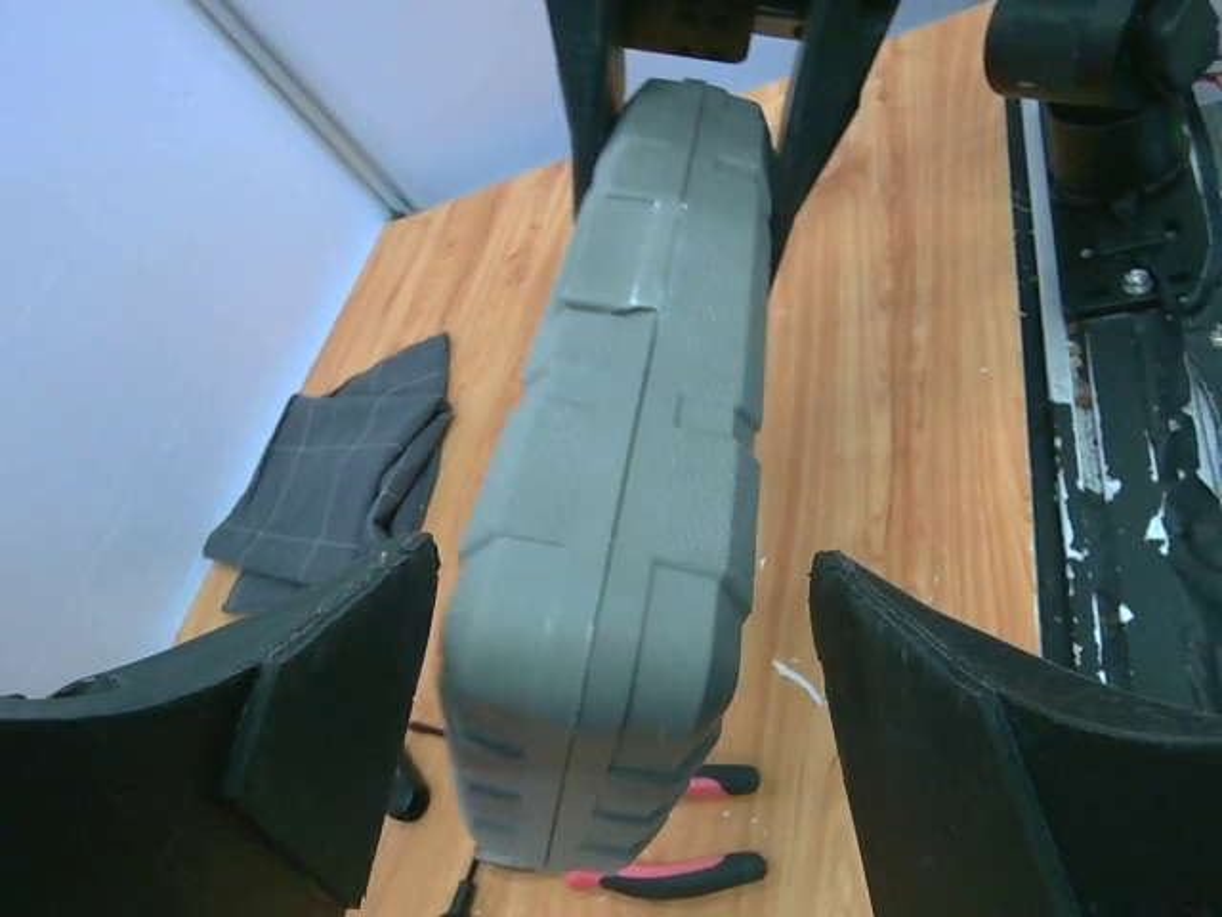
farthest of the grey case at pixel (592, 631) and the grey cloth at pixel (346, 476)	The grey cloth.
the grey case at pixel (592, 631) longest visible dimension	20.3 cm.
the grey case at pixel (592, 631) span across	4.5 cm.
